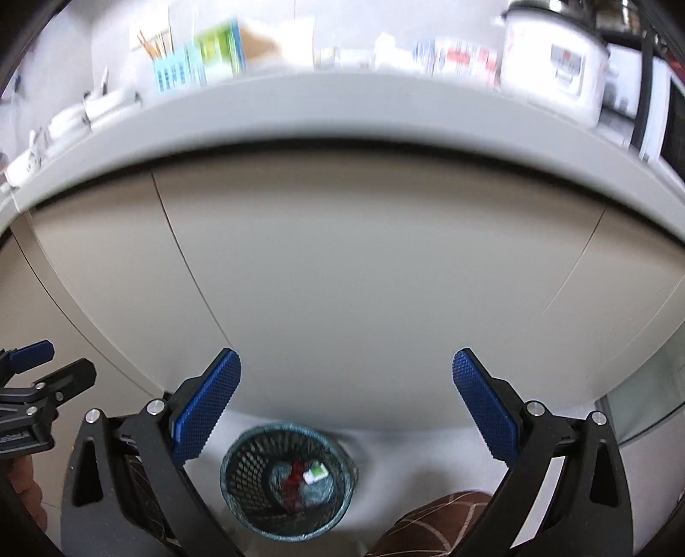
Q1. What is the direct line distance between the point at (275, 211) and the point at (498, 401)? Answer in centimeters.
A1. 17.5 centimeters

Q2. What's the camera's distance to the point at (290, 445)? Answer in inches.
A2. 21.7 inches

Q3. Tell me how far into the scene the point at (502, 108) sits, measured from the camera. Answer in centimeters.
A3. 10.2 centimeters

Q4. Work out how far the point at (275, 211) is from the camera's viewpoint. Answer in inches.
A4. 7.1 inches

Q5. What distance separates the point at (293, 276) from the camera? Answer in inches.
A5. 8.9 inches

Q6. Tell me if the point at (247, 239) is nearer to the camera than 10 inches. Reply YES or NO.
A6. YES

